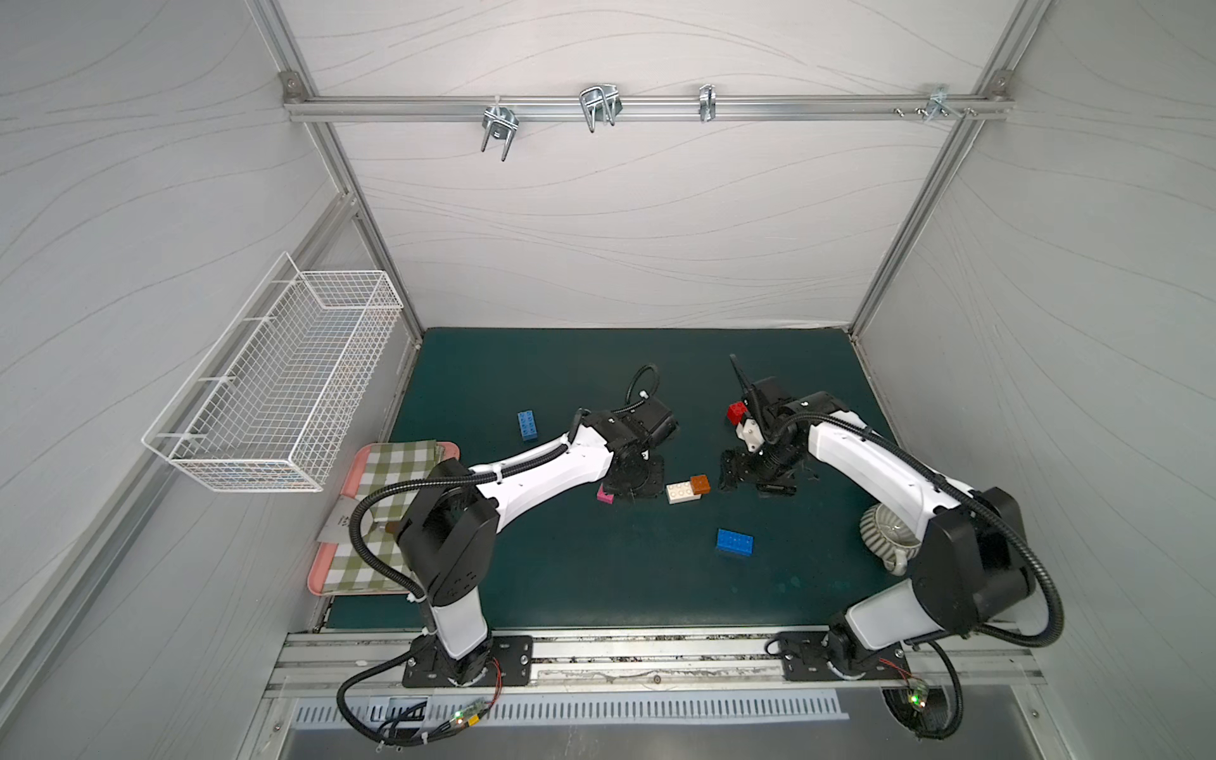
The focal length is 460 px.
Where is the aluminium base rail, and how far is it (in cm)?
(660, 657), 76.3 cm
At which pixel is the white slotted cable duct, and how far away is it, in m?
(804, 703), 0.718 m
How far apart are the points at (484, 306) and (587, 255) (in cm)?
30.8
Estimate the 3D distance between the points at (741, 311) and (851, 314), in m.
0.302
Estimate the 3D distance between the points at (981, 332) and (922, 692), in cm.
62.4
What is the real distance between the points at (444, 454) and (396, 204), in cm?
54.1
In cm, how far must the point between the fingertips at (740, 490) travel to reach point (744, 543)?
10.2
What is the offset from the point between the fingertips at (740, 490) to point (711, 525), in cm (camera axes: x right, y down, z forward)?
-4.2, 8.2, 5.3
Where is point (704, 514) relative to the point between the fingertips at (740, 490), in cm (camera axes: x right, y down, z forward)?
-5.2, 6.6, 7.1
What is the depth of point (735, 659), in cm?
76.6
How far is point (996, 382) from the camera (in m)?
0.824
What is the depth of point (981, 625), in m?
0.447
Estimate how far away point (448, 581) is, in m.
0.453
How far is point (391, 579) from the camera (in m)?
0.486
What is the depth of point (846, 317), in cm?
125.5
